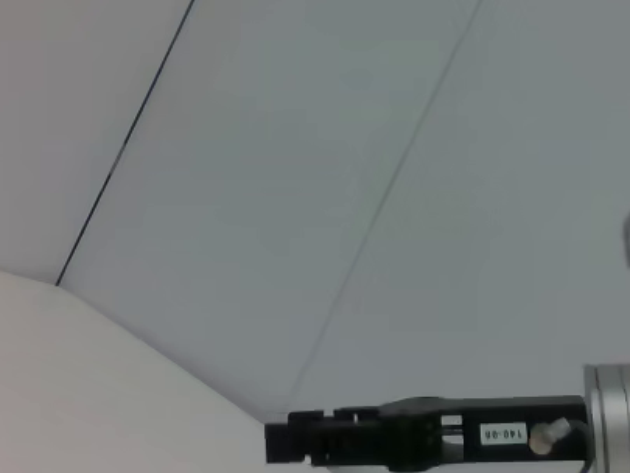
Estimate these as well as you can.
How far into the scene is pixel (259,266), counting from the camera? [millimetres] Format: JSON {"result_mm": 1100}
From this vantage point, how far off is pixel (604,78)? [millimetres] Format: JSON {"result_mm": 932}
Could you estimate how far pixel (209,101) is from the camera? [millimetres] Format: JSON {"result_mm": 1190}
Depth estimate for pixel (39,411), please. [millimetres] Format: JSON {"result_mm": 728}
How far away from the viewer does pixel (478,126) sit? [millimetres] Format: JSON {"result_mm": 992}
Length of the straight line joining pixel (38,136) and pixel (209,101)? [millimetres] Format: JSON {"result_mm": 210}
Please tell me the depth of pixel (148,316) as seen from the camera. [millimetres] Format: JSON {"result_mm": 1167}
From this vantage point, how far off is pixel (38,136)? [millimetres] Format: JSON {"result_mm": 1136}
